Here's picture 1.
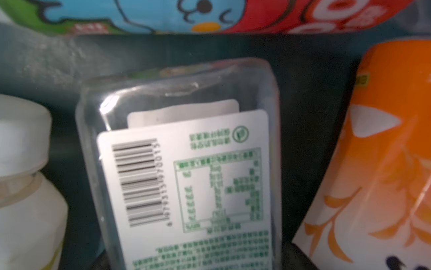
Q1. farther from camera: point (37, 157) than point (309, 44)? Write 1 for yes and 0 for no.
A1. 0

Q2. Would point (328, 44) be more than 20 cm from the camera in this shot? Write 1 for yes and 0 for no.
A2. 0

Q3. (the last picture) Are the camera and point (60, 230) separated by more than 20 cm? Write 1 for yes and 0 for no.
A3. 0

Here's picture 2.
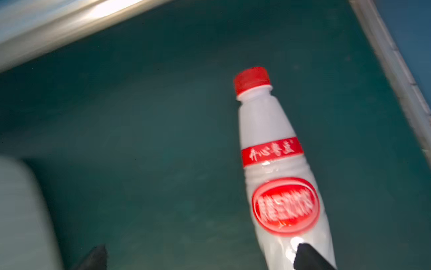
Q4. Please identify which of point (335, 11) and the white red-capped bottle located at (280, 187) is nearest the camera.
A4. Going with the white red-capped bottle located at (280, 187).

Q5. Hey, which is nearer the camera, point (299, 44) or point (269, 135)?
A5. Point (269, 135) is closer.

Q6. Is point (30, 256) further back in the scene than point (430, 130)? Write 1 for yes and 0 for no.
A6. 0

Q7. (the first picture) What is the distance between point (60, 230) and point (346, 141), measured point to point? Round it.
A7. About 12 cm apart.

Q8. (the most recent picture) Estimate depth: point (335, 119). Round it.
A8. 22 cm, roughly.

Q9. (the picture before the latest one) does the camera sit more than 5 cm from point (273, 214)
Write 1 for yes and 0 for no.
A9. 1

